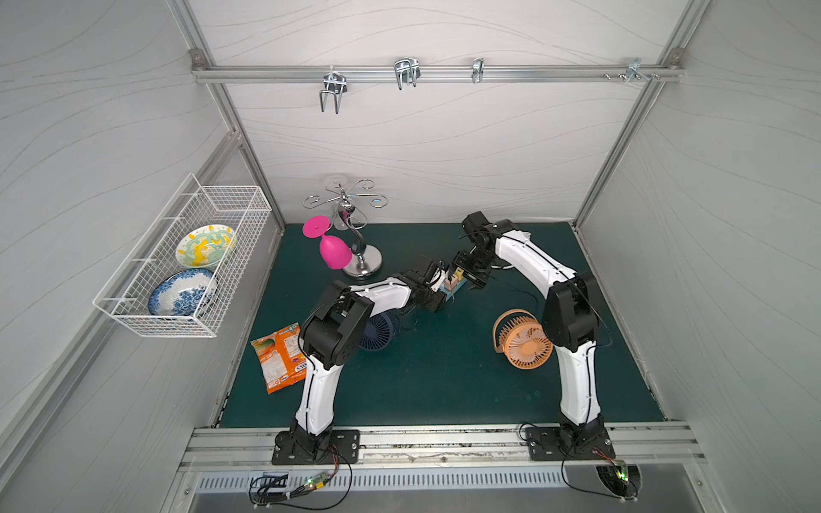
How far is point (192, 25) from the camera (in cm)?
74.4
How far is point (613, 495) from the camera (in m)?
0.69
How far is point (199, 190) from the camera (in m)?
0.77
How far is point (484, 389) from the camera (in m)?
0.84
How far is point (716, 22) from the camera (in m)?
0.72
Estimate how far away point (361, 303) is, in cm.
55.3
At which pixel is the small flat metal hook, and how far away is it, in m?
(478, 71), 0.803 m
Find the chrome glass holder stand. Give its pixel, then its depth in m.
(365, 260), 1.119 m
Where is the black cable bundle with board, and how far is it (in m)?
(268, 491), 0.701 m
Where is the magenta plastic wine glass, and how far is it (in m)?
(335, 254), 0.935 m
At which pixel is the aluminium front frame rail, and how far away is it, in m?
(208, 449), 0.760 m
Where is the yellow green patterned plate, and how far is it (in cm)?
(199, 247), 70.8 cm
